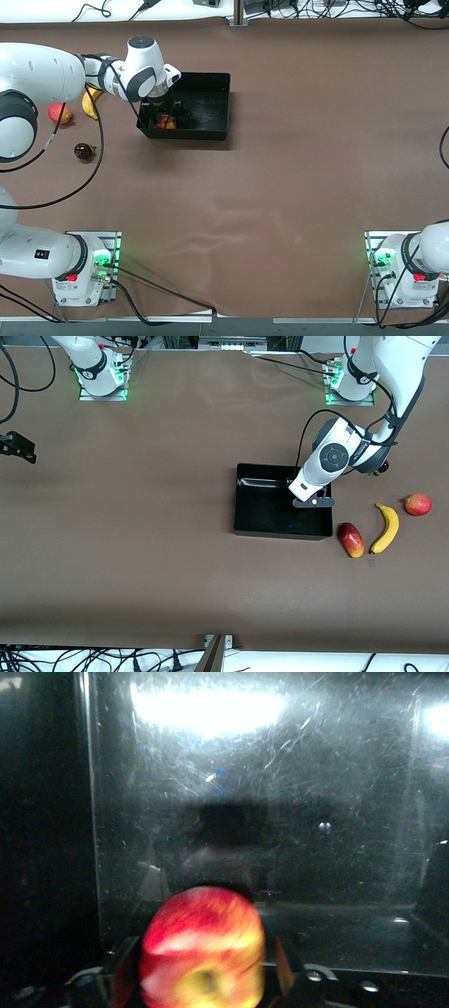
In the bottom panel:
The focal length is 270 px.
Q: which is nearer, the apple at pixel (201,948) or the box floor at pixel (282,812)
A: the apple
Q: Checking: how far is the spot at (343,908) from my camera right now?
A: about 19.5 centimeters
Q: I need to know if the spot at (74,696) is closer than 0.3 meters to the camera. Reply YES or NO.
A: YES
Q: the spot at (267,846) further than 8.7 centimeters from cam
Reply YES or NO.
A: YES
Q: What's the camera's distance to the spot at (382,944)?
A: about 20.3 centimeters
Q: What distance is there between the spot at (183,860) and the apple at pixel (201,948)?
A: about 6.8 centimeters
